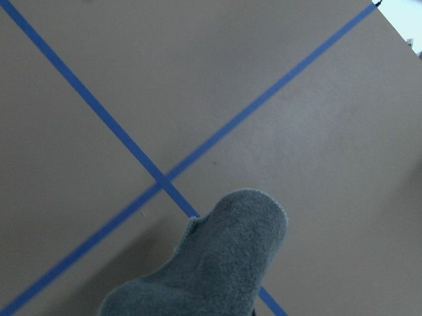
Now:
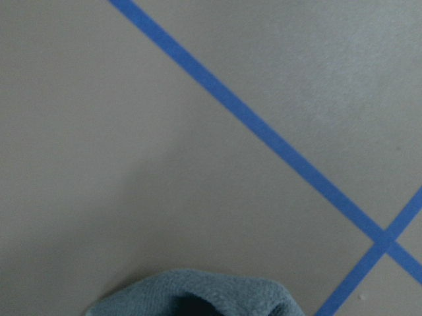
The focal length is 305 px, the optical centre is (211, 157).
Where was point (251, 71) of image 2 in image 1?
[95, 68]
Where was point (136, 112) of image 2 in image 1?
[14, 77]
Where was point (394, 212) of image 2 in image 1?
[172, 165]
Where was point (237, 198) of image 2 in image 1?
[71, 140]
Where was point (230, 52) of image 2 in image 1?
[83, 55]
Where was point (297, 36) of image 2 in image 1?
[127, 55]
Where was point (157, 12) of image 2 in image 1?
[42, 25]
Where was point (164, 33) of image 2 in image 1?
[44, 37]
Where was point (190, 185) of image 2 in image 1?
[41, 127]
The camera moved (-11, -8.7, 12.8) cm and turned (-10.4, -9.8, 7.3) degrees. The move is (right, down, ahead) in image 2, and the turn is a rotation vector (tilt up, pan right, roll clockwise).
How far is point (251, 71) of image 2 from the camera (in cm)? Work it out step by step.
Same point in image 1: (95, 68)
Lens distortion: small
Without the rotation = (95, 68) rotated by (10.4, 9.8, -7.3) degrees = (132, 24)
Parallax in x = 132 - 251 = -119 px
Pixels from centre = 132 - 211 = -79 px
Depth = (focal length × move right - pixels from centre × move ahead) / parallax = (305 × (-11) - (-79) × 12.8) / (-119) = (-3355 - (-1011.2)) / (-119) = -2343.8 / (-119) = 19.7 cm
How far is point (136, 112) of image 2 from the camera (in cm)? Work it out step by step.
Same point in image 1: (14, 77)
Lens distortion: small
Without the rotation = (14, 77) rotated by (10.4, 9.8, -7.3) degrees = (61, 47)
Parallax in x = 61 - 136 = -75 px
Pixels from centre = 61 - 211 = -150 px
Depth = (focal length × move right - pixels from centre × move ahead) / parallax = (305 × (-11) - (-150) × 12.8) / (-75) = (-3355 - (-1920)) / (-75) = -1435 / (-75) = 19.1 cm
